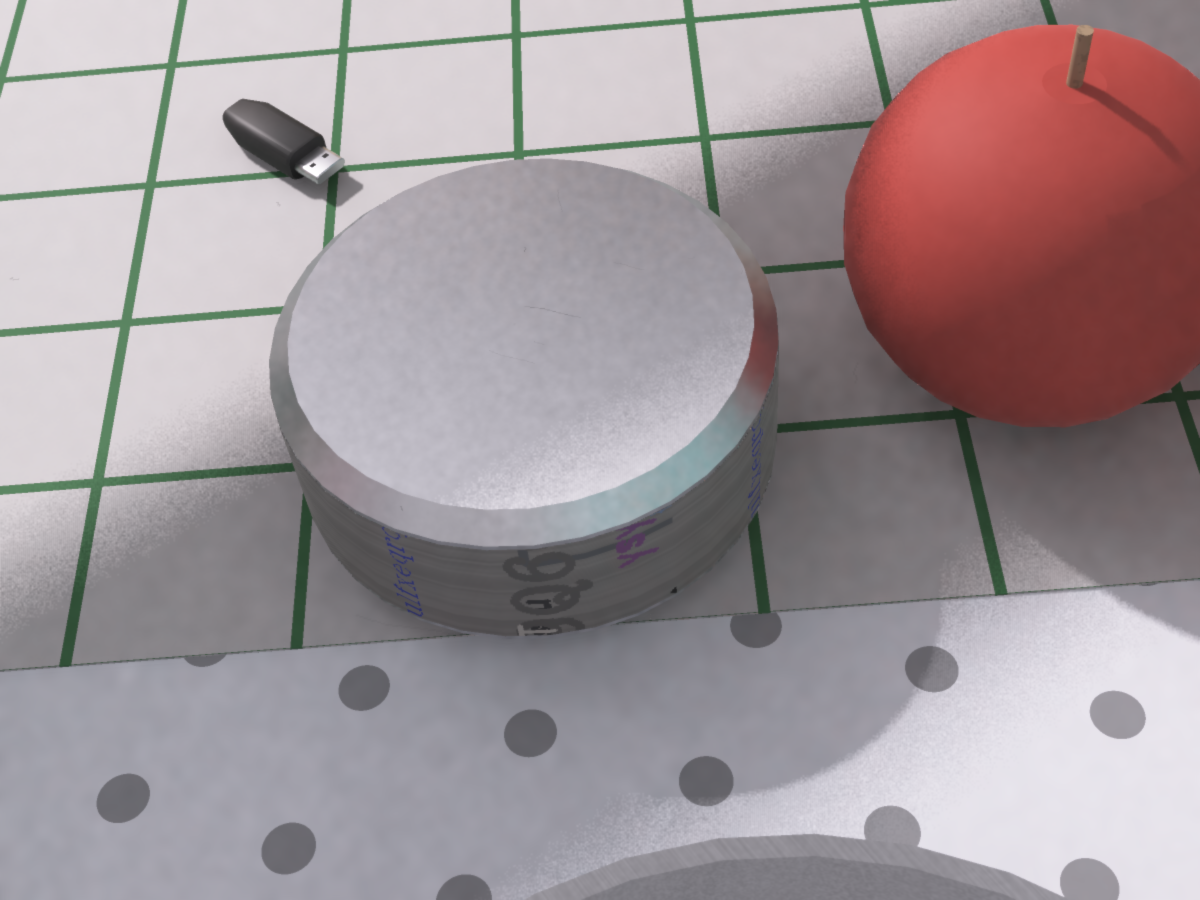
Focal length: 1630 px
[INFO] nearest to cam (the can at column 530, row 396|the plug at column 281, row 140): The can.
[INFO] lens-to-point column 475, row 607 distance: 26 cm.
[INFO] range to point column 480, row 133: 35 cm.
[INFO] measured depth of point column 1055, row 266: 25 cm.
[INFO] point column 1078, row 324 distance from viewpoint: 25 cm.
